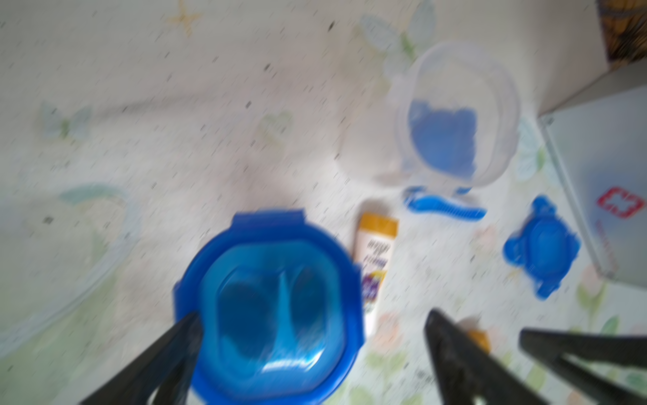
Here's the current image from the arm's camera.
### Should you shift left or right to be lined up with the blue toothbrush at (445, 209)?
Right for the blue toothbrush at (445, 209).

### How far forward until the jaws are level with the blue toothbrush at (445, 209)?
18.1cm more.

